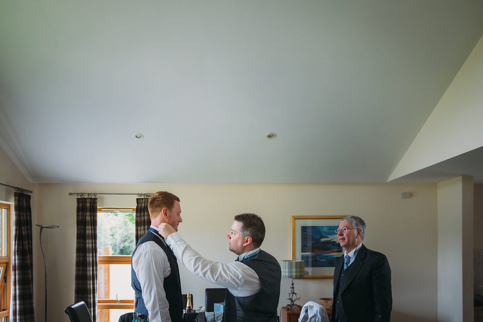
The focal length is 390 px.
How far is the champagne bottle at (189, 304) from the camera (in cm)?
365.8
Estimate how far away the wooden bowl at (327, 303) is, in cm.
532.0
